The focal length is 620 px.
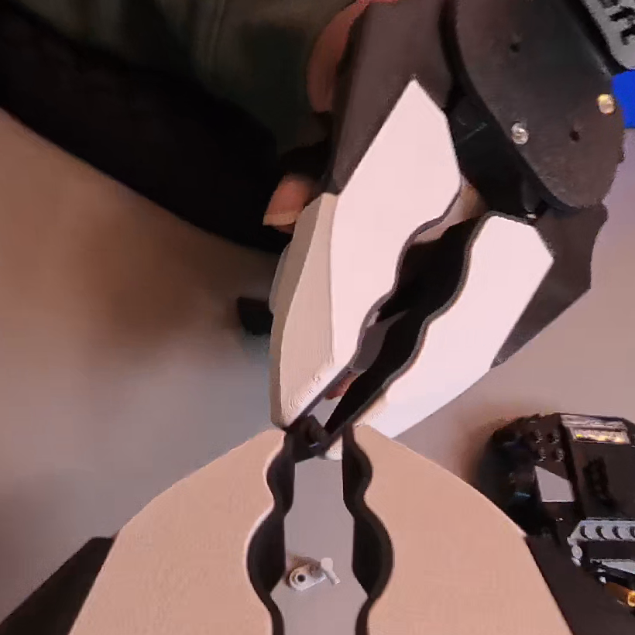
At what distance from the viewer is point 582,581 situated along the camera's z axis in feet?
0.263

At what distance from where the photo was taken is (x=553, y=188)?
19.4 cm

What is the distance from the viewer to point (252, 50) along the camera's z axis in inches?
11.01

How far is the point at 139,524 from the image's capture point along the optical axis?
9.3 cm

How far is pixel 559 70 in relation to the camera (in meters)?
0.203

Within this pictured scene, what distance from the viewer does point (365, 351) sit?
8.24 inches

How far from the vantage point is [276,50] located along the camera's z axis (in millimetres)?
273

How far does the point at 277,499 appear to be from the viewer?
0.104 m

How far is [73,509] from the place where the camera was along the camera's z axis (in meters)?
0.213
